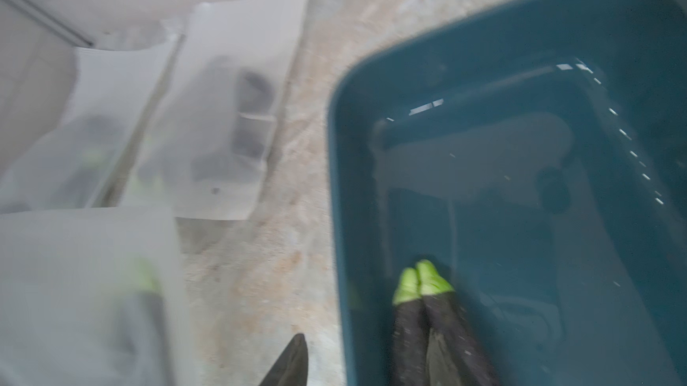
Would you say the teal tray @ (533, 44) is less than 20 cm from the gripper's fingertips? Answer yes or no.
No.
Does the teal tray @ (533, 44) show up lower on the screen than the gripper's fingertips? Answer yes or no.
No.
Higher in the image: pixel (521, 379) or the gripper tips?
The gripper tips.
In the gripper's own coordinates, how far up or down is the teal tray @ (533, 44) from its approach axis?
Up: 9.2 cm.
